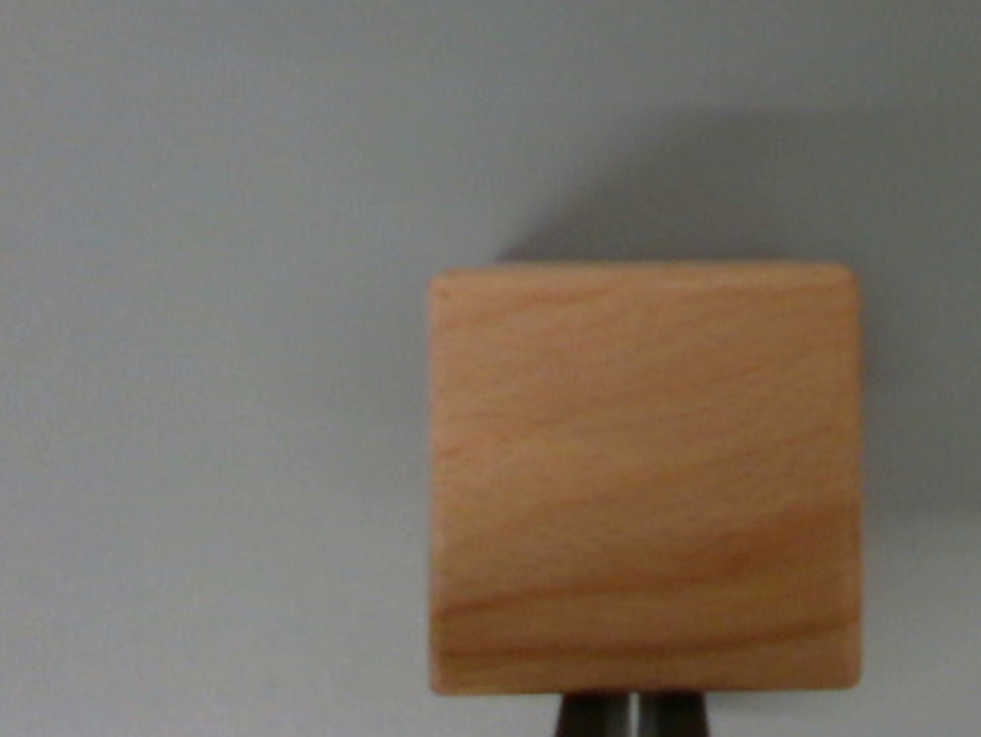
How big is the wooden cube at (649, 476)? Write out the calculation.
Real size ~ 4.1 cm
Edge pixels: (432, 479), (858, 475)
Apparent size = sqrt((858 - 432)**2 + (479 - 475)**2) = 426 px
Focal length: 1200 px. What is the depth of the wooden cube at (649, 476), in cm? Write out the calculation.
Distance = focal length * real size / apparent size = 1200 * 4.1 / 426 = 11.5 cm
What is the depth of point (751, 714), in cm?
16.6
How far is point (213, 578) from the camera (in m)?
0.165
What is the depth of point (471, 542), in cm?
11.8
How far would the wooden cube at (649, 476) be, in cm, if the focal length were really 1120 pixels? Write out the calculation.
Distance = focal length * real size / apparent size = 1120 * 4.1 / 426 = 10.8 cm
